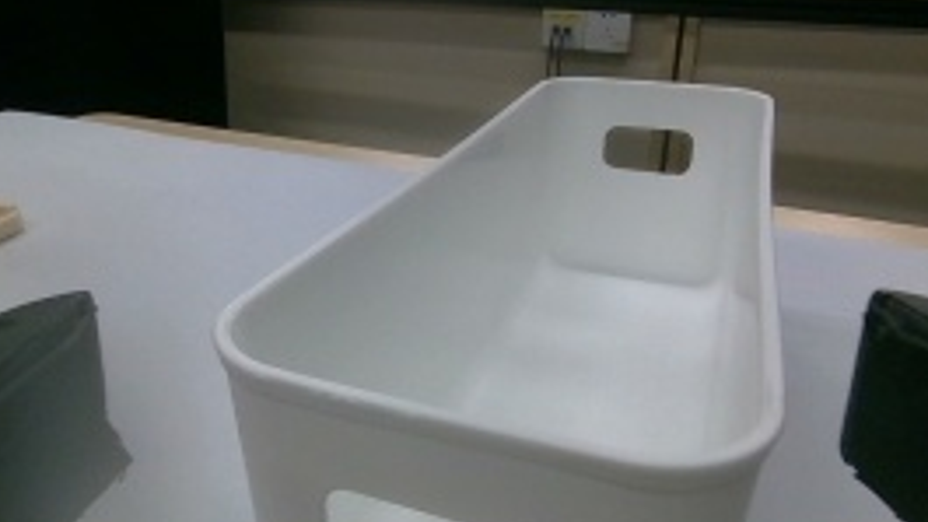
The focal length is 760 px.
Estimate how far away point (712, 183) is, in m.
0.355
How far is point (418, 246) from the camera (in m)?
0.229
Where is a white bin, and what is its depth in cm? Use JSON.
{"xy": [541, 338], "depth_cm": 32.5}
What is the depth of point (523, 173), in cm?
32.7
